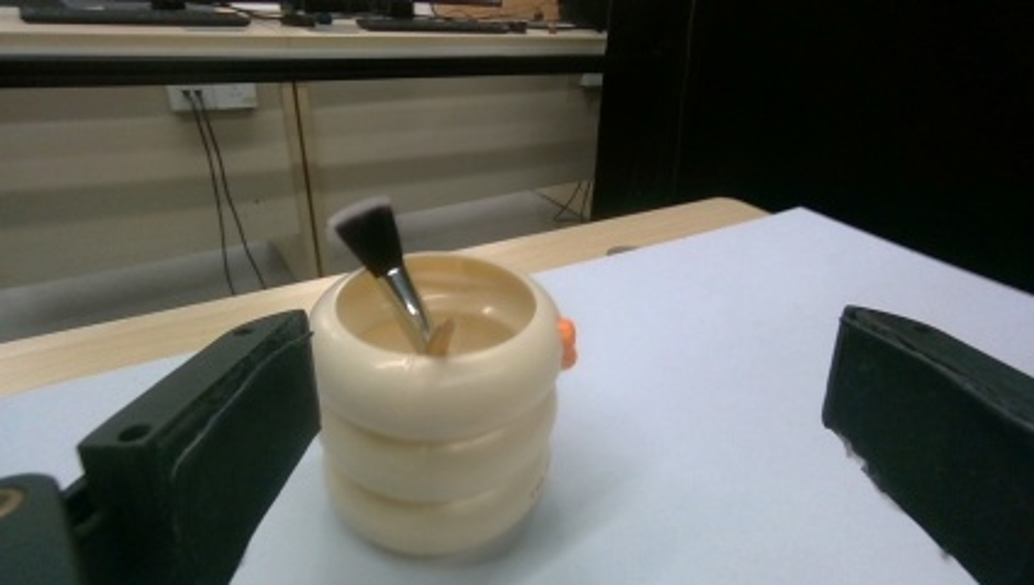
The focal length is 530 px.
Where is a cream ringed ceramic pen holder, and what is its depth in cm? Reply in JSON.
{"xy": [435, 420], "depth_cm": 17.8}
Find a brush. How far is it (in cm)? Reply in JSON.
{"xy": [364, 223], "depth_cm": 21.0}
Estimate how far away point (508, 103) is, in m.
1.682
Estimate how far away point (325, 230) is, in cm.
149.9
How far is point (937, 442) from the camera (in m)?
0.071
